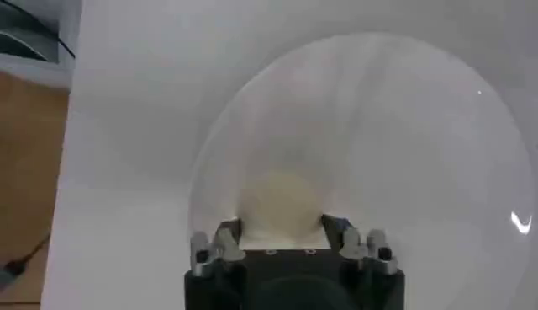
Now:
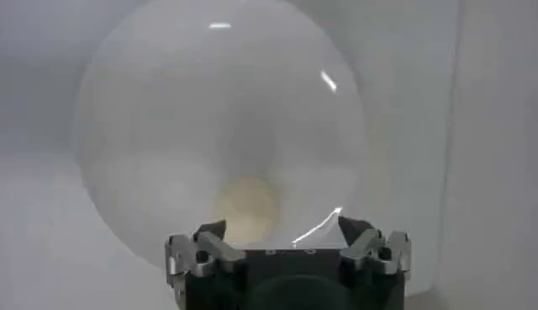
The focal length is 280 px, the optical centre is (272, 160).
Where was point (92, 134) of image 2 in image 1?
[207, 195]
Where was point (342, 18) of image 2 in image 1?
[513, 85]
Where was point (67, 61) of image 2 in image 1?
[194, 108]
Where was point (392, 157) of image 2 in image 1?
out of view
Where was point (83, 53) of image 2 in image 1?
[212, 101]
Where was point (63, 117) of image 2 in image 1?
[178, 169]
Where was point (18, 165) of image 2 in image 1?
[125, 215]
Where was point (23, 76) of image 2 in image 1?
[149, 120]
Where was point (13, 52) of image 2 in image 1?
[145, 94]
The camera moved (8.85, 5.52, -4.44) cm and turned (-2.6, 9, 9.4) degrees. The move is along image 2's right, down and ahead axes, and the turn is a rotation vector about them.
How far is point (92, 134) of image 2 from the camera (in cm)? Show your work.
In image 1: (207, 195)
Lens distortion: small
With the camera's turn undone = (207, 195) rotated by (2.6, -9, -9.4) degrees = (165, 198)
Disparity in x = 165 - 92 = 73 px
Pixels from centre = 165 - 272 = -107 px
Depth = (focal length * move right - pixels from centre * move ahead) / disparity = (280 * 8.85 - (-107) * (-4.44)) / 73 = (2478 - 475.08) / 73 = 2002.92 / 73 = 27.4 cm
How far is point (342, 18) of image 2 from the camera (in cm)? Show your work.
In image 1: (513, 85)
Lens distortion: small
With the camera's turn undone = (513, 85) rotated by (2.6, -9, -9.4) degrees = (434, 48)
Disparity in x = 434 - 342 = 92 px
Pixels from centre = 434 - 272 = 162 px
Depth = (focal length * move right - pixels from centre * move ahead) / disparity = (280 * 8.85 - 162 * (-4.44)) / 92 = (2478 - (-719.28)) / 92 = 3197.28 / 92 = 34.8 cm
